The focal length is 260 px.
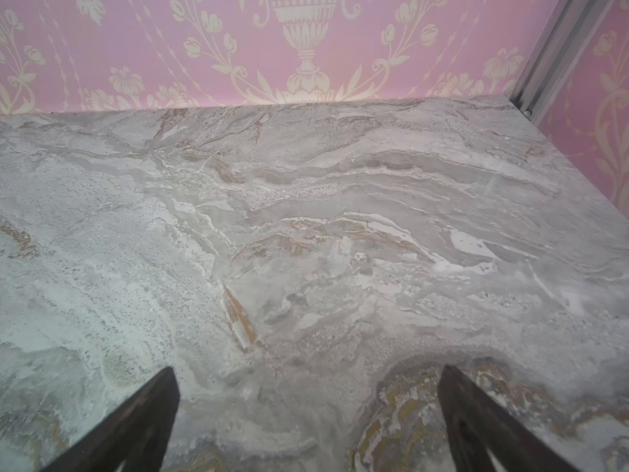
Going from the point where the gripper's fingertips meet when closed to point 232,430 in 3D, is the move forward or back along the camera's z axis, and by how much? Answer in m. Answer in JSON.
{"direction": "forward", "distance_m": 0.049}

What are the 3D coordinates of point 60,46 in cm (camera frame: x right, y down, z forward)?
(-35.9, -24.9, 35.3)

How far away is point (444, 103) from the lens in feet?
1.21

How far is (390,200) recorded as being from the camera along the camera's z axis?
0.26 m

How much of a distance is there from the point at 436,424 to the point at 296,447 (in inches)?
2.99

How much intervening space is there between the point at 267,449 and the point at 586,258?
25.9 cm

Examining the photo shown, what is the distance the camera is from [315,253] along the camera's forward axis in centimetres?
21.8

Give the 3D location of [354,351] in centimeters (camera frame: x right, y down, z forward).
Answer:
(2.5, 6.8, 17.0)

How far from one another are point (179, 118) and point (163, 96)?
0.08 m

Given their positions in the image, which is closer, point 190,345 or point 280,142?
point 190,345

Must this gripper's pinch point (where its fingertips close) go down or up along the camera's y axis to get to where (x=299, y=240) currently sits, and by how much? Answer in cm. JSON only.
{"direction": "up", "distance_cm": 4.6}

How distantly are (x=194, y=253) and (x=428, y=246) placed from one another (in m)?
0.19

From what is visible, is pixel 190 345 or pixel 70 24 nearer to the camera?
pixel 190 345

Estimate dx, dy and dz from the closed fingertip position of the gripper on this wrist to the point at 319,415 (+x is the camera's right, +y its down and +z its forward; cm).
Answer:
(0.6, 4.4, 5.3)

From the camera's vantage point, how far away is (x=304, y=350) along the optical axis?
17.1cm

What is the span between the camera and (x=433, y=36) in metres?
0.35

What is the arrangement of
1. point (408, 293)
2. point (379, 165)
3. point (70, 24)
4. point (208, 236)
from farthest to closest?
point (70, 24) → point (379, 165) → point (208, 236) → point (408, 293)

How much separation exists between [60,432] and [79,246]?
0.14m

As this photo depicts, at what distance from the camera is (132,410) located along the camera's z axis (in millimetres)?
73

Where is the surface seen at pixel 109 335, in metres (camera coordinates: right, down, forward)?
(-0.141, 0.063, 0.177)

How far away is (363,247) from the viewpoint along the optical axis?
0.723 feet

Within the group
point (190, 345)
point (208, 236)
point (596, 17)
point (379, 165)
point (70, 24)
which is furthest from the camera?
point (70, 24)

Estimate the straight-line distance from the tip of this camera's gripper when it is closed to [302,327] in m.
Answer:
0.09

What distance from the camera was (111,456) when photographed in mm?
65

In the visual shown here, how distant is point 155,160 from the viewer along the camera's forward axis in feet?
0.99

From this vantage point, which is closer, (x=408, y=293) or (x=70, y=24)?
(x=408, y=293)

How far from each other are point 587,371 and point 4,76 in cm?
73.5
